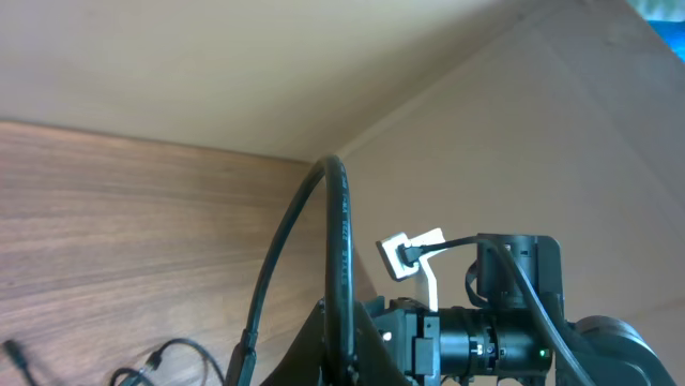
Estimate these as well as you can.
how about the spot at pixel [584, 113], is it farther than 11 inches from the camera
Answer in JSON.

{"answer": true}

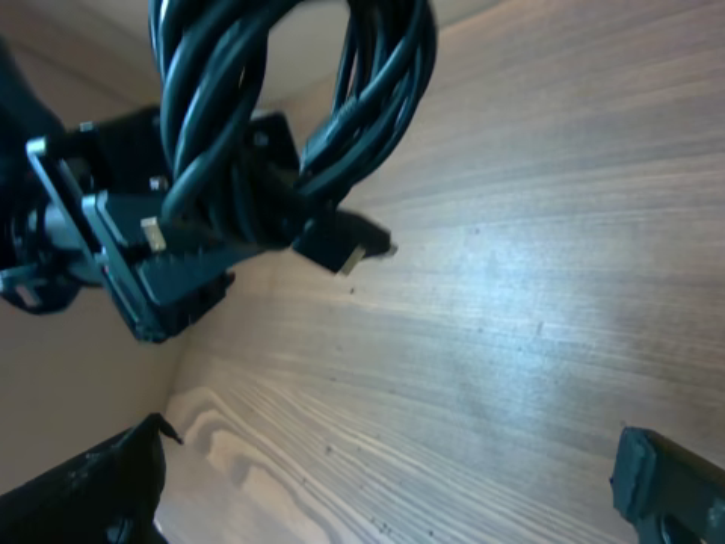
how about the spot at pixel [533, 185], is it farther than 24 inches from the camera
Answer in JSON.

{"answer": false}

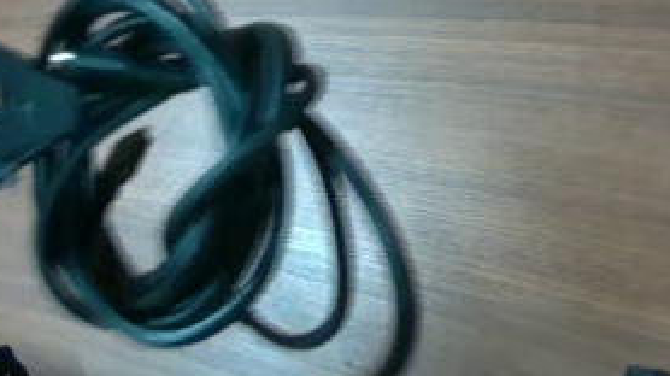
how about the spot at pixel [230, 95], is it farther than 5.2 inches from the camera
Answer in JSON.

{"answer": true}

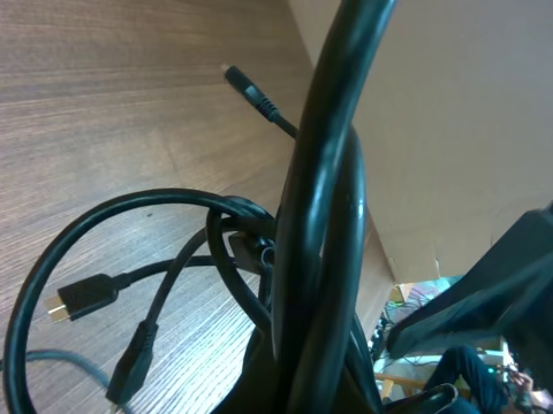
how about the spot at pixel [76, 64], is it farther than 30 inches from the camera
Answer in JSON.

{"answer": false}

